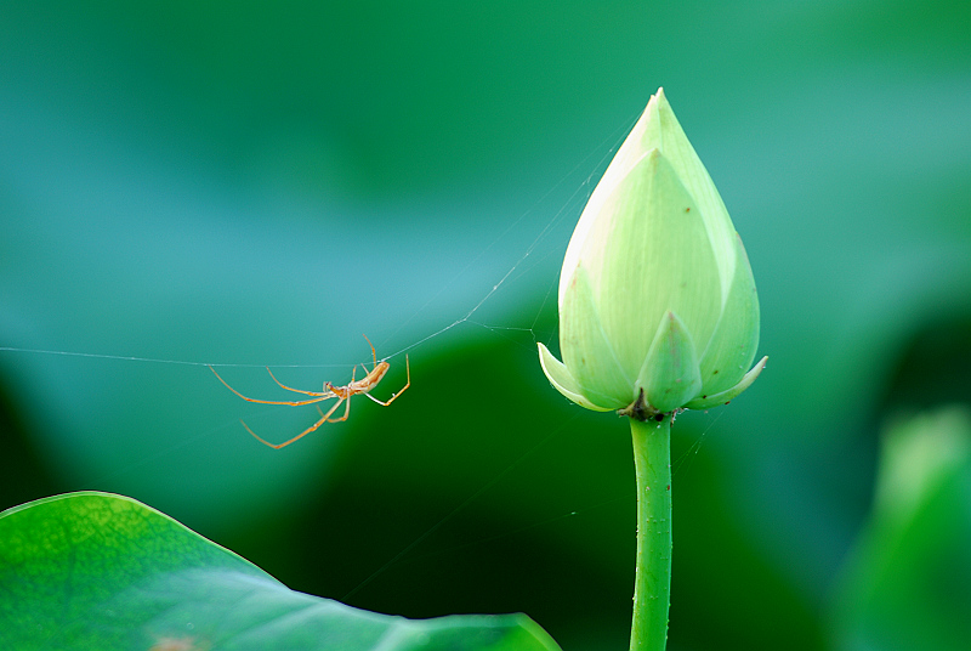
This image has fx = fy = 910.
The overall length of the lotus bud at (656, 286) works out to 7.8 cm.
The lotus bud at (656, 286) sits 21.3 cm from the camera.
To fit around the lotus bud at (656, 286), the fingers should spread 4.6 cm.
